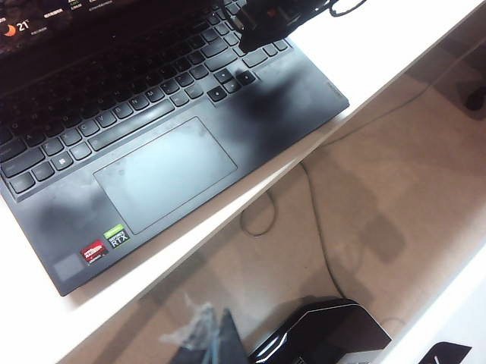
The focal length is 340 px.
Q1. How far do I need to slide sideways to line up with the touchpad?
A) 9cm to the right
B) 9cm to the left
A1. B

